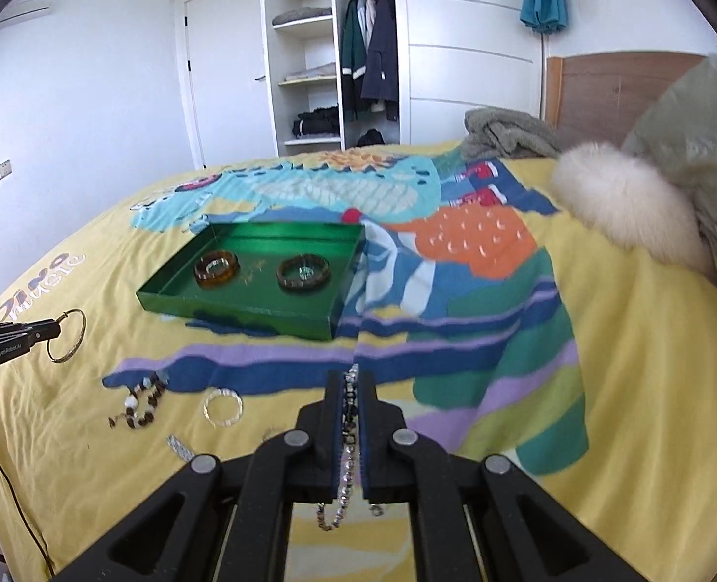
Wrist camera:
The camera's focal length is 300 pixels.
How far does the spot at [166, 172] lie from the point of view of this shot?
Answer:
Roughly 78.8 inches from the viewpoint.
Tell me which of the spot at [385, 152] and the spot at [462, 126] is more distant from the lens.
Answer:
The spot at [462, 126] is deeper.
What distance separates the spot at [278, 171] from the spot at [385, 152]?
Answer:
I get 16.3 inches.
Let me check the distance from the spot at [139, 414] to the spot at [186, 380].
Answer:
Around 2.8 inches, point to point.
the depth at the spot at [186, 380]?
Answer:
Approximately 10.8 inches.
Estimate the true distance between the spot at [380, 298] and the spot at [166, 172].
Answer:
Approximately 99.1 inches.
Distance of the spot at [278, 171] from the lens?
Answer:
That's 35.0 inches.
Is the gap between the camera and the spot at [380, 298] smaller than 20 inches? Write 1 for yes and 0 for no.
Answer:
1
